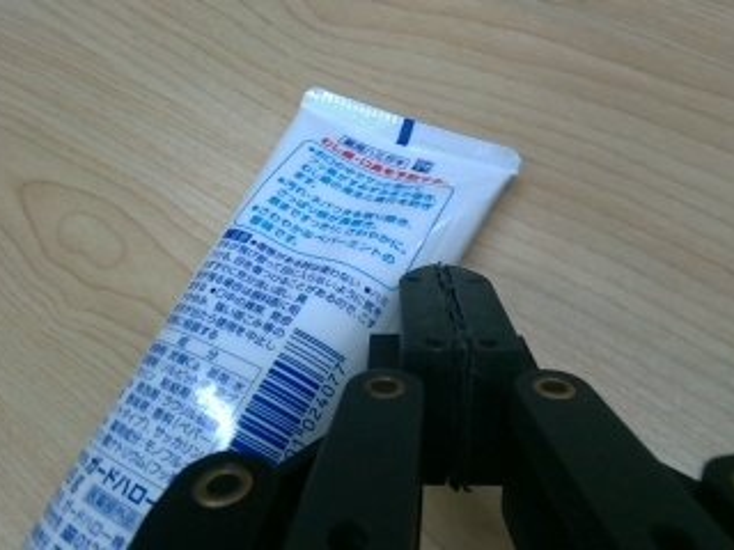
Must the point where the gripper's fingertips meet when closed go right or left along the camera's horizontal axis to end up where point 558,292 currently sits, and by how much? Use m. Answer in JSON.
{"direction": "right", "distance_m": 0.030}

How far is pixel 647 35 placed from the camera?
13.6 cm

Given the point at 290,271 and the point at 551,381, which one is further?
the point at 290,271

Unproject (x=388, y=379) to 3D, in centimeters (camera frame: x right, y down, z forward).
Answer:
(0.3, 1.5, 7.2)

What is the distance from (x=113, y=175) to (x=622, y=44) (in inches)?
5.95

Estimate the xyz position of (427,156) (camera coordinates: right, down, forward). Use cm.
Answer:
(1.6, -3.1, 12.8)

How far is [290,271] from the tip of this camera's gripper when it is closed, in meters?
0.04

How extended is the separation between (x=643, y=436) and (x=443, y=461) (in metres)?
0.05

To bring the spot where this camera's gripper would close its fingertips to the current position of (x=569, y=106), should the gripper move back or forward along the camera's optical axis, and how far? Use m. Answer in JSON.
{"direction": "forward", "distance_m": 0.021}

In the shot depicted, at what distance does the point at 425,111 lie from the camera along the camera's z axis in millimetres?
139

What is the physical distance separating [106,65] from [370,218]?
0.11 meters

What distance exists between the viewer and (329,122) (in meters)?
0.14

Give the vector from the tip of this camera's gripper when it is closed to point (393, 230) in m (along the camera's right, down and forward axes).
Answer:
(-0.010, -0.017, 0.007)

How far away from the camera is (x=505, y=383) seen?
0.07 metres

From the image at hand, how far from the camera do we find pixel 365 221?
0.12m

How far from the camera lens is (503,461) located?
0.247ft

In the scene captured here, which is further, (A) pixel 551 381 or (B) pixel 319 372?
(B) pixel 319 372

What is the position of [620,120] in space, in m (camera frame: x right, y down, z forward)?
(0.068, -0.041, 0.128)

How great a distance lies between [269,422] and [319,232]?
0.05 m

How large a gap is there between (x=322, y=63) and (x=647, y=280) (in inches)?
4.32

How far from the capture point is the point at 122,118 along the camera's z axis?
15.6cm

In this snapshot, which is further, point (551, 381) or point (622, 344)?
point (622, 344)

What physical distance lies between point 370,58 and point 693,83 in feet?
0.30

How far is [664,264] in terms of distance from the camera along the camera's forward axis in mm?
114

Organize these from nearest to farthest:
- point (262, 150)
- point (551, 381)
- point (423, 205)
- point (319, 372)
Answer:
point (551, 381), point (319, 372), point (423, 205), point (262, 150)

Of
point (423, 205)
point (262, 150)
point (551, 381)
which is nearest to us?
point (551, 381)

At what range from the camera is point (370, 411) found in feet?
0.21
